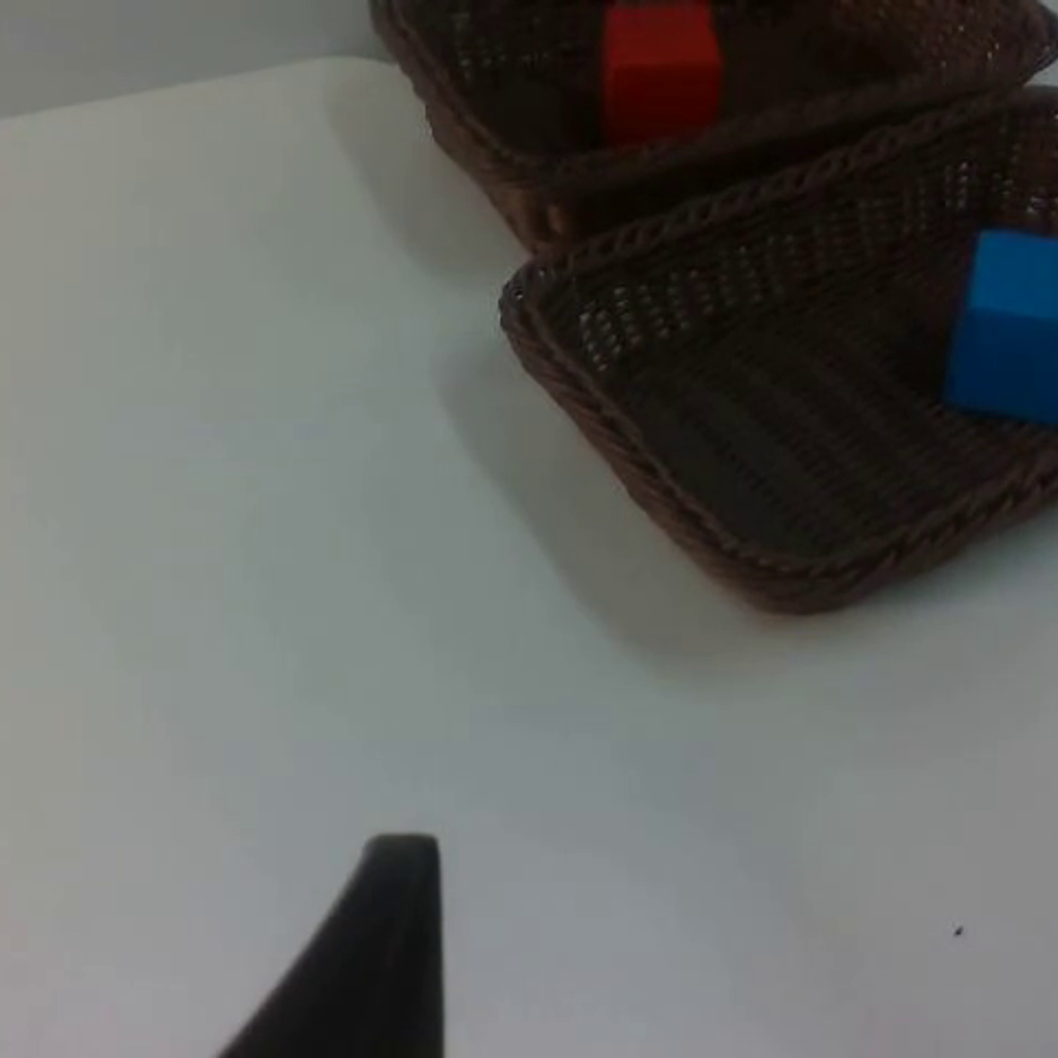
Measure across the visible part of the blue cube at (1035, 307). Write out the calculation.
Real span ≈ 6.8 cm
Endpoints: (1015, 416), (1048, 238)
Span in the image = √((1048 - 1015)² + (416 - 238)²) = 181 px
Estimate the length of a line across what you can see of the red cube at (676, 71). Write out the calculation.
Real span ≈ 5.2 cm
Endpoints: (604, 75), (721, 70)
Span in the image = √((721 - 604)² + (75 - 70)²) = 117 px
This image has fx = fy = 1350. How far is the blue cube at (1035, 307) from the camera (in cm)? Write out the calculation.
Depth = focal length × real span / span in the image = 1350 × 6.8 / 181 = 50.7 cm
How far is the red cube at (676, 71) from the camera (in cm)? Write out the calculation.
Depth = focal length × real span / span in the image = 1350 × 5.2 / 117 = 60.0 cm
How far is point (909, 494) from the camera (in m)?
0.513
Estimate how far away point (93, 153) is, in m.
0.696
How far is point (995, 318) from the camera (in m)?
0.504
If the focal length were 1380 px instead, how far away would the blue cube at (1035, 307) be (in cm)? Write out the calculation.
Depth = focal length × real span / span in the image = 1380 × 6.8 / 181 = 51.8 cm
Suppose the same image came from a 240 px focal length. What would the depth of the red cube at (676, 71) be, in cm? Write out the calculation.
Depth = focal length × real span / span in the image = 240 × 5.2 / 117 = 10.7 cm
